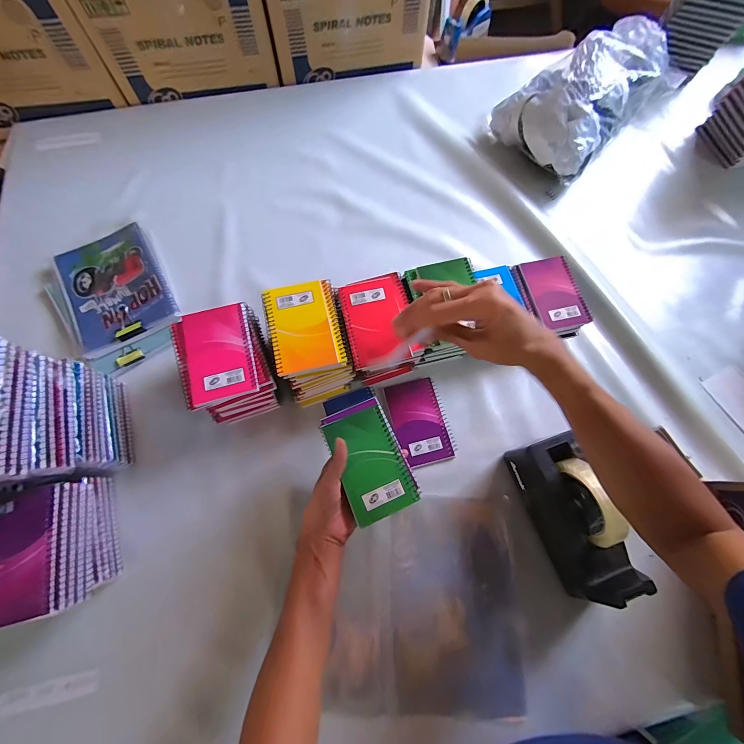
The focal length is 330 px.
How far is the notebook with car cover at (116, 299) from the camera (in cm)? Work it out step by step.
Endpoints: (77, 248), (120, 347)
Physical size: about 18.3 cm
Size in the image = sqrt((120 - 77)^2 + (347 - 248)^2) = 108 px
Distance from the camera = focal length * physical size / size in the image = 330 * 18.3 / 108 = 55.9 cm
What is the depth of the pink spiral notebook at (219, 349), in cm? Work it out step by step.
Endpoints: (209, 309), (223, 402)
Physical size: about 12.5 cm
Size in the image = sqrt((223 - 209)^2 + (402 - 309)^2) = 94 px
Distance from the camera = focal length * physical size / size in the image = 330 * 12.5 / 94 = 43.9 cm
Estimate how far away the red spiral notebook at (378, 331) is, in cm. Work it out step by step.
Endpoints: (369, 278), (391, 368)
Physical size: about 13.3 cm
Size in the image = sqrt((391 - 369)^2 + (368 - 278)^2) = 93 px
Distance from the camera = focal length * physical size / size in the image = 330 * 13.3 / 93 = 47.2 cm
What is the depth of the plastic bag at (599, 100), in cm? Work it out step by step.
Endpoints: (523, 153), (662, 28)
Physical size: about 38.5 cm
Size in the image = sqrt((662 - 523)^2 + (153 - 28)^2) = 187 px
Distance from the camera = focal length * physical size / size in the image = 330 * 38.5 / 187 = 67.9 cm
